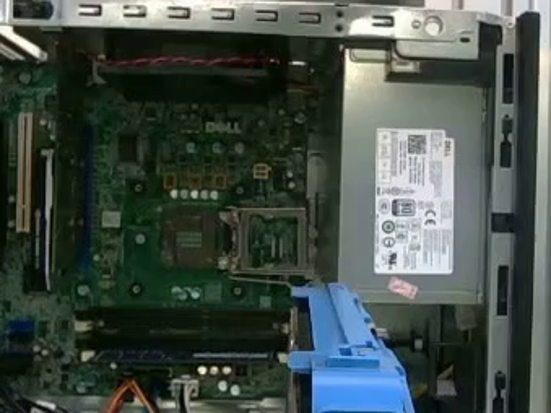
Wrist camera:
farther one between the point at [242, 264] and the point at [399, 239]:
The point at [242, 264].
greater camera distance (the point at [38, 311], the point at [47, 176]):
The point at [38, 311].
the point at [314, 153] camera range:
48.8cm.
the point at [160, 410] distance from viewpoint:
45.1cm.
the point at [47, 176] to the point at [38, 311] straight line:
12.3cm.
